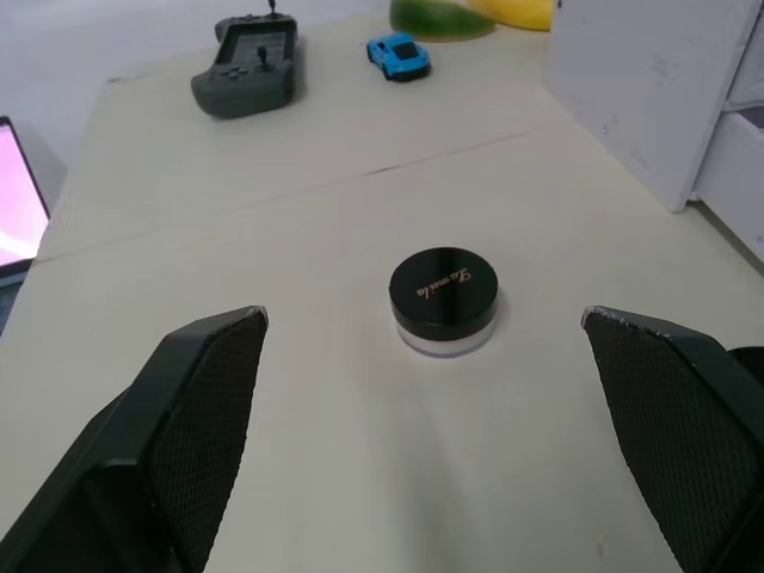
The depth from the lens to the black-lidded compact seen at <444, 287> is 23 cm.
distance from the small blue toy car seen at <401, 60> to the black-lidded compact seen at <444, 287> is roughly 31 cm
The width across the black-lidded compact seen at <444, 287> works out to 5 cm.
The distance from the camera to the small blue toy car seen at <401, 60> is 45 cm.
